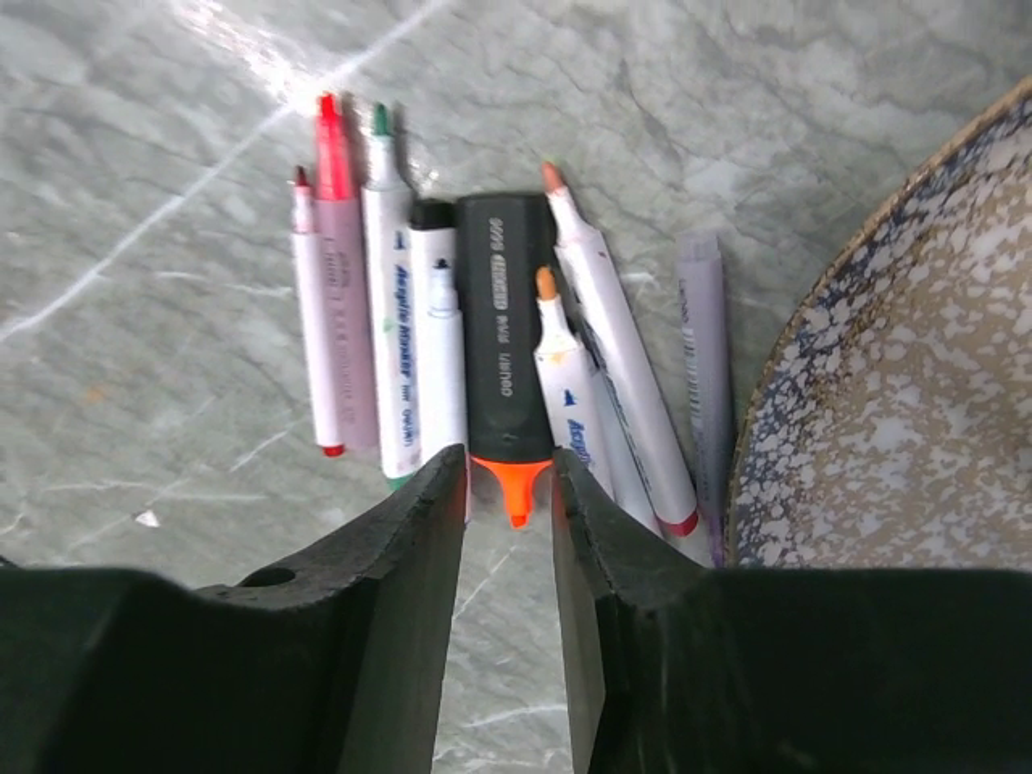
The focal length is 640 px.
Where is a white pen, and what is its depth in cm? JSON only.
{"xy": [310, 273], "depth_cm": 17.7}
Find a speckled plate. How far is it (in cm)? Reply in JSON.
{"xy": [882, 455], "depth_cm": 16.7}
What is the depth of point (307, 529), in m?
0.228
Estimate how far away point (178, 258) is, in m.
0.192
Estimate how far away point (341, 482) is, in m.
0.216
